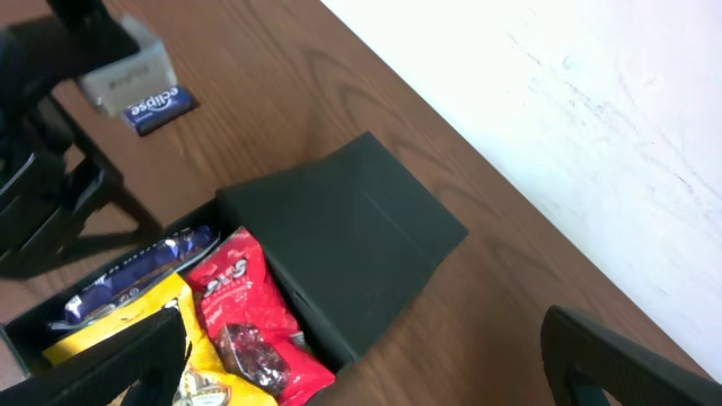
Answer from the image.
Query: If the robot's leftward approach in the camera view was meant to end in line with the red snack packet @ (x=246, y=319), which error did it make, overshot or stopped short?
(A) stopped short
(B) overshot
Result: (A) stopped short
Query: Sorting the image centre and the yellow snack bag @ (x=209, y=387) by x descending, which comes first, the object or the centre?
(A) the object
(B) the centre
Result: (B) the centre
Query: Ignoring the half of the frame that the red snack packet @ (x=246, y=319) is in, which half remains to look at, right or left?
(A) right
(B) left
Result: (A) right
